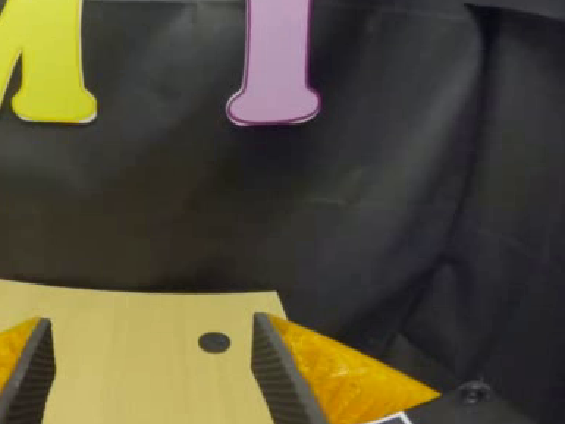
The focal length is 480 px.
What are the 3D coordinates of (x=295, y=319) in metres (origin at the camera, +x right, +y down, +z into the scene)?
(0.039, 0.265, 0.985)

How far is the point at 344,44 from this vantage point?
72.9cm

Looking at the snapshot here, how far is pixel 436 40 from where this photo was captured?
0.782 meters

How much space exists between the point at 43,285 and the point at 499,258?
915 mm

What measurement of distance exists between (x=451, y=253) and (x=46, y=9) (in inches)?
39.40

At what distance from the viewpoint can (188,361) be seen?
2.270 ft

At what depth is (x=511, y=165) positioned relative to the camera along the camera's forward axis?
856mm

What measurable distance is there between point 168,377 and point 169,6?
64.9 centimetres

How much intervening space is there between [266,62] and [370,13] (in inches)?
8.49

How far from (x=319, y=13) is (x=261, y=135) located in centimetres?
25.0

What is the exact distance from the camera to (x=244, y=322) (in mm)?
810

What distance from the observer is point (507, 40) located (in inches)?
31.15

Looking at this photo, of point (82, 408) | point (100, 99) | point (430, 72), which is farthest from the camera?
point (430, 72)

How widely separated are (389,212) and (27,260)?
27.76 inches

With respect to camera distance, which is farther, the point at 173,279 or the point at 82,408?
the point at 173,279

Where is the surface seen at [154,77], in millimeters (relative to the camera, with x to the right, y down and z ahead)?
(-195, -237, 665)

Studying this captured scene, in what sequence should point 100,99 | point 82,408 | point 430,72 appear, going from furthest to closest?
point 430,72, point 100,99, point 82,408

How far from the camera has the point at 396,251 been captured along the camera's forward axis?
38.48 inches

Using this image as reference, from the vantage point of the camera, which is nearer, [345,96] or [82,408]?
[82,408]

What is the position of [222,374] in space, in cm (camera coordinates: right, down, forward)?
(-7.6, 29.2, 67.9)

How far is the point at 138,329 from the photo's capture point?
736 mm

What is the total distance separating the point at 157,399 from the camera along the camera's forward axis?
0.604 meters

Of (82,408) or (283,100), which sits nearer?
(82,408)
